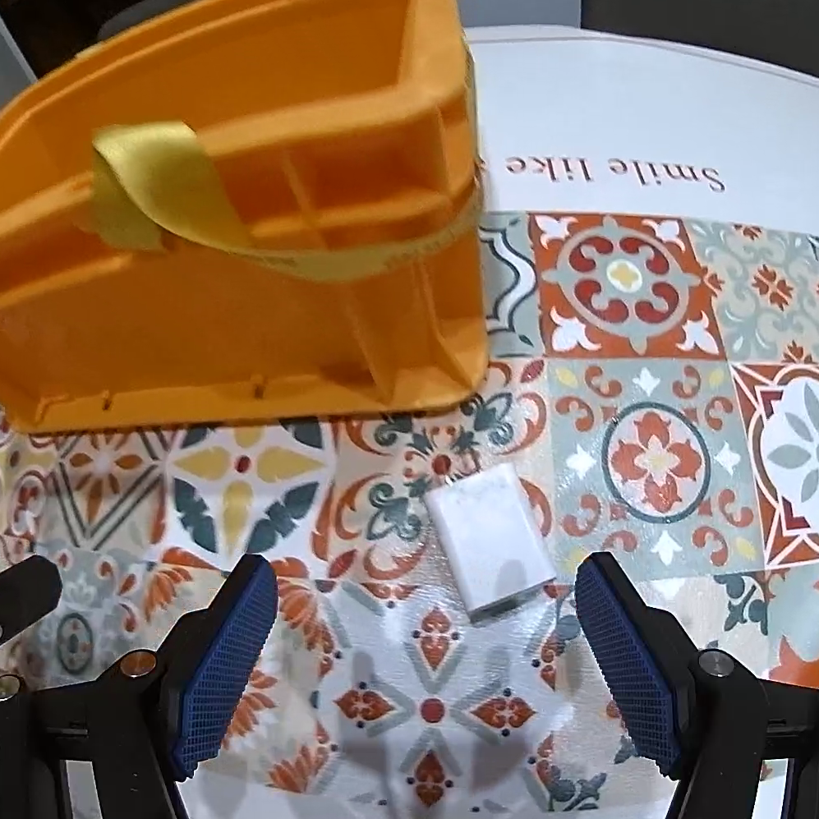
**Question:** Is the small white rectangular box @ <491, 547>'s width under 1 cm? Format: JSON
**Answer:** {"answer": false}

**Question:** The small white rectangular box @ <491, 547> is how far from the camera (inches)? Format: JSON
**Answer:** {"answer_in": 6.8}

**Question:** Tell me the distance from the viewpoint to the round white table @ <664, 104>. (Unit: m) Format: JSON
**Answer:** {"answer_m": 0.307}

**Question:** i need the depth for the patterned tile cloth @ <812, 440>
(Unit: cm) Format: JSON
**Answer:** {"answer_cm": 19.1}

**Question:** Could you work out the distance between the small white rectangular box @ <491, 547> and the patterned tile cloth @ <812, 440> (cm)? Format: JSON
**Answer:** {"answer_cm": 16.6}

